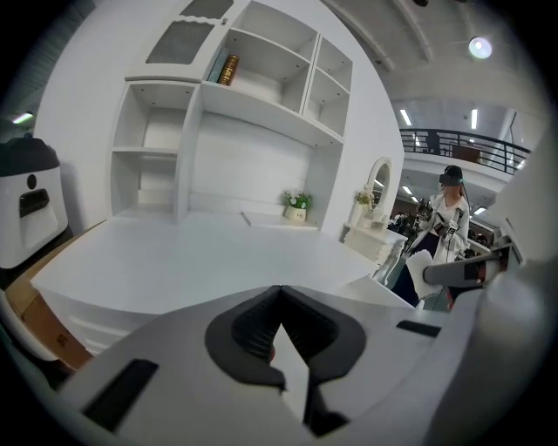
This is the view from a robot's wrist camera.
What distance separates the surface at (279, 124) from the camera?
0.551m.

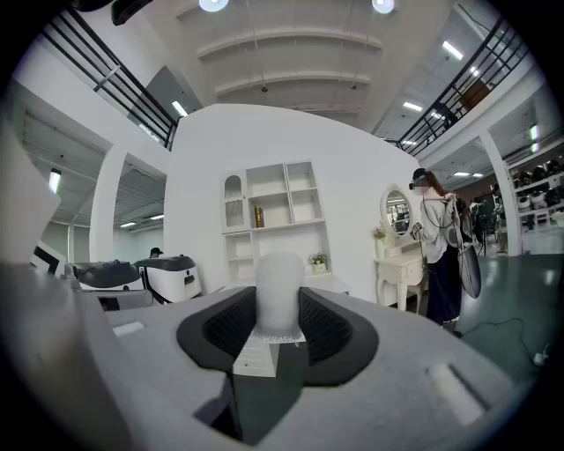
What distance separates the surface at (335, 103) from the camera?
3.534m.

